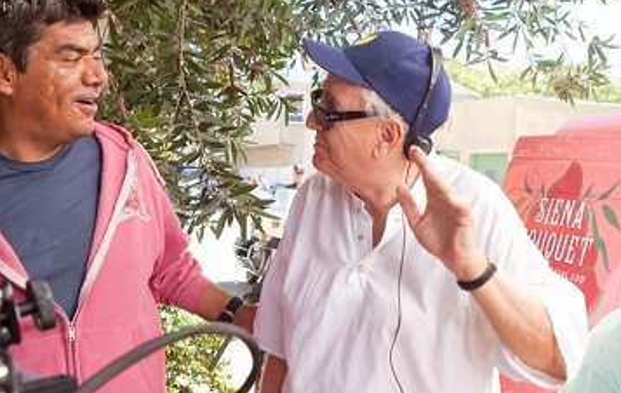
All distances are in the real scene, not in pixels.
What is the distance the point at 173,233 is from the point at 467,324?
0.92 m

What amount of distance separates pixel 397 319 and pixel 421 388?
0.50 feet

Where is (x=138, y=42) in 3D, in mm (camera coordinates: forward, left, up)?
(2961, 561, 504)

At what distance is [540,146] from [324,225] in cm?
236

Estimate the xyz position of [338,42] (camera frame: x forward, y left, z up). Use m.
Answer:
(3.32, -0.11, 0.57)

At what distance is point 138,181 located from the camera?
7.56 feet

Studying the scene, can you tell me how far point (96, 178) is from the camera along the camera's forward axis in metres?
2.28

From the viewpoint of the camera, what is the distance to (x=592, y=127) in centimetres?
407

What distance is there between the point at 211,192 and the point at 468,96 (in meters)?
20.6

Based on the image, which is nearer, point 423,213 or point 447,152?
point 423,213

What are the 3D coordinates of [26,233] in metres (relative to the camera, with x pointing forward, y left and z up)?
(2.13, 0.66, -0.09)

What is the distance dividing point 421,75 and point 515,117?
796 inches

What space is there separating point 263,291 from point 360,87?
2.00 feet

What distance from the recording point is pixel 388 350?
187 centimetres

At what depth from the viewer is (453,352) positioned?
1.84 m

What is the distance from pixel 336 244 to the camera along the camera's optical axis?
2.02 meters

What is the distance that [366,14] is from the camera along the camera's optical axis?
3.48 m

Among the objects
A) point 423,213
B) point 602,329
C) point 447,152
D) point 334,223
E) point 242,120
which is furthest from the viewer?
point 447,152

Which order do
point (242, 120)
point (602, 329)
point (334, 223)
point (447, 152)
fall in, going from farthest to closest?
1. point (447, 152)
2. point (242, 120)
3. point (602, 329)
4. point (334, 223)

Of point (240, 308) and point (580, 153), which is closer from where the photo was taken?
point (240, 308)

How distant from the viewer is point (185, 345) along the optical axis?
609cm

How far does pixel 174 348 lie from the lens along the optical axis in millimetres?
5869
